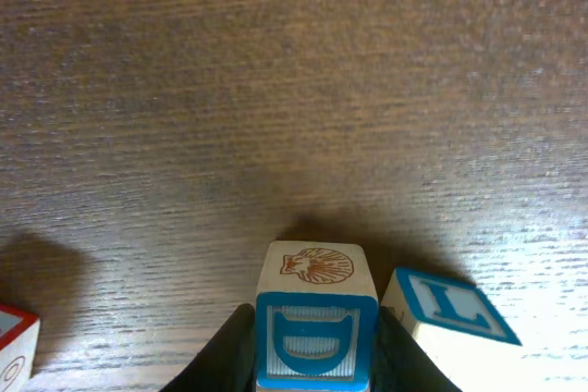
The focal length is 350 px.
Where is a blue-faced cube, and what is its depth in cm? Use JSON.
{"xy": [317, 304], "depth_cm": 8.4}
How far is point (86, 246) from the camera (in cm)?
11.5
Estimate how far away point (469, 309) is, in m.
0.10
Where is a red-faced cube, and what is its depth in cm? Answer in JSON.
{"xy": [2, 327], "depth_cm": 11.4}
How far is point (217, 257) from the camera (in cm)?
11.5
